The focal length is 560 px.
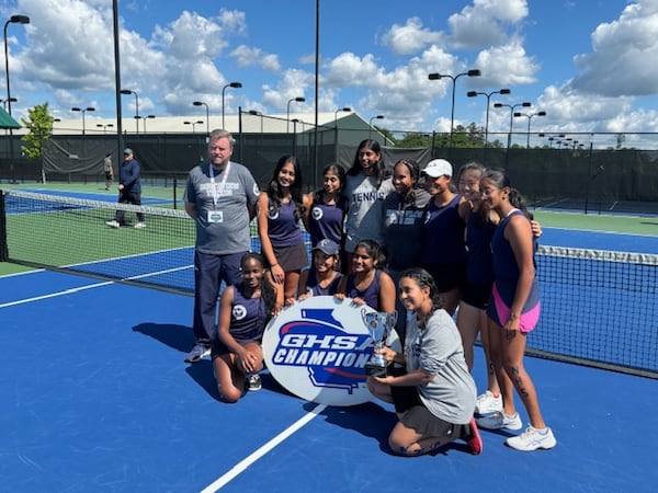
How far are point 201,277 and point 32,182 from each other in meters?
35.7

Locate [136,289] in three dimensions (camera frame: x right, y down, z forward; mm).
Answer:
(-2728, 614, 7941)

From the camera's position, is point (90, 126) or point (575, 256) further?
point (90, 126)

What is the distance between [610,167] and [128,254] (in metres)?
19.5

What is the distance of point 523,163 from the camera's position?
2384 centimetres

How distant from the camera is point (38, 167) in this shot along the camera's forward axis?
120 feet

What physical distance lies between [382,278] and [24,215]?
49.9 ft

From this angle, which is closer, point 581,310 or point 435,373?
point 435,373

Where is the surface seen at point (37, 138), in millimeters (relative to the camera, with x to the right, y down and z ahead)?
(-19940, -7398, 38375)

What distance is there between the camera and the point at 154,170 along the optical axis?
34.3 metres

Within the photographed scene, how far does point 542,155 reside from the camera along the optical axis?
2323 cm

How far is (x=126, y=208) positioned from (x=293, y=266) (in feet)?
13.2

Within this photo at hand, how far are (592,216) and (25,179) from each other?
34.6m

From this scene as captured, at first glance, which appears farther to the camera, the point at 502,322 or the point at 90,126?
the point at 90,126

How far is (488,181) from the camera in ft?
11.7

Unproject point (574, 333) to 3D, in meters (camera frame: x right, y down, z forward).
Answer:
(2.77, 0.99, 6.33)

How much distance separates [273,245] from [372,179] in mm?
1093

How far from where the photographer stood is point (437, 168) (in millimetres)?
4059

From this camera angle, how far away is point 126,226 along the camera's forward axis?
47.6 feet

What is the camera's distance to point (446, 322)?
357 centimetres

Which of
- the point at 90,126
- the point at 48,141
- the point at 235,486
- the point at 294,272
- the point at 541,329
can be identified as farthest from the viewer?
the point at 90,126

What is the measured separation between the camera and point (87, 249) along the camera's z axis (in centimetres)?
1099

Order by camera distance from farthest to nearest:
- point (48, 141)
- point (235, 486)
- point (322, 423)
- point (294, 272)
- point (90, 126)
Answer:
point (90, 126) > point (48, 141) > point (294, 272) > point (322, 423) > point (235, 486)
